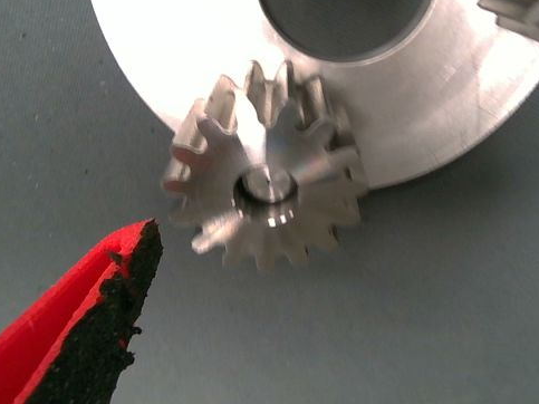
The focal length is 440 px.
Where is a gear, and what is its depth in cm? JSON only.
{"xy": [263, 169], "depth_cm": 10.5}
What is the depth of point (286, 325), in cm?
18.1
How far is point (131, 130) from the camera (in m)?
0.136
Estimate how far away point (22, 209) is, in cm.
14.5
